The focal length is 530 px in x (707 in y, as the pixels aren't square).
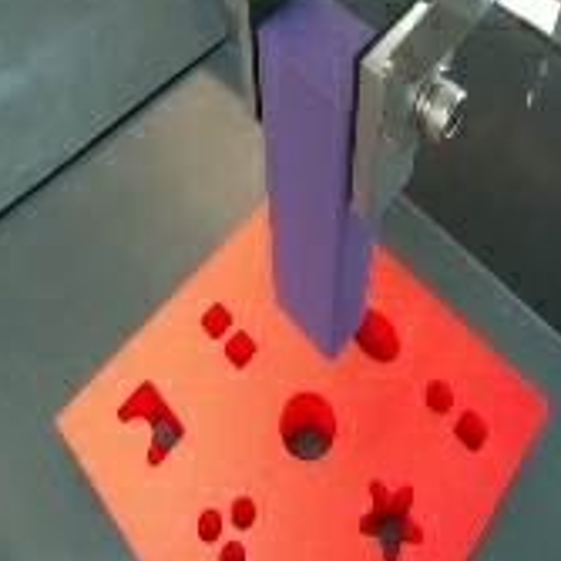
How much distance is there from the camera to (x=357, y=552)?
0.305 m

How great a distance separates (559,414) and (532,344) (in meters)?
0.046

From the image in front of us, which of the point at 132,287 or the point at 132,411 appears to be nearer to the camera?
the point at 132,411

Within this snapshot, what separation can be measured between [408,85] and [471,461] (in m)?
0.266

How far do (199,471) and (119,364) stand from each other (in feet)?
0.272

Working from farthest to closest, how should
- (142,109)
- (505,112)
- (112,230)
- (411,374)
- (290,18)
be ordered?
1. (142,109)
2. (112,230)
3. (505,112)
4. (411,374)
5. (290,18)

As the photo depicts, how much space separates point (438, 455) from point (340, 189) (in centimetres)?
23.0

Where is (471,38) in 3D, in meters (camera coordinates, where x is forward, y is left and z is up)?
(0.388, -0.146, 0.139)

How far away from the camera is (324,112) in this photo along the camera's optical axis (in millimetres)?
125

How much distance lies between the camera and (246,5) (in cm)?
12.6

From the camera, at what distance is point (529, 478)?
369 millimetres

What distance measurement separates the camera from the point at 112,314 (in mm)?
438

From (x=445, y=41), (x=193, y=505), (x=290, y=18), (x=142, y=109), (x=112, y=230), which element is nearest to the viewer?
(x=445, y=41)

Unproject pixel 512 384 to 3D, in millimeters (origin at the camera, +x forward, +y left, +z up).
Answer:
(346, -154, -52)

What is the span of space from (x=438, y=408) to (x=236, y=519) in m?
0.146

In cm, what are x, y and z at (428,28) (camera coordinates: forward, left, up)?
(10.5, -3.1, 3.9)

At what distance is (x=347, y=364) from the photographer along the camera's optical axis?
0.356 meters

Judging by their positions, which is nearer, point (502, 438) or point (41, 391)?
point (502, 438)

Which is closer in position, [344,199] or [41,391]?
[344,199]

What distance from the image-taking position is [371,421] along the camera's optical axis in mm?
338

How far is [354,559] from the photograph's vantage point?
0.303 meters

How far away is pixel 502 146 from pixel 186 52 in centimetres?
33.7

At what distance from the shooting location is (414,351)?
35.8 centimetres
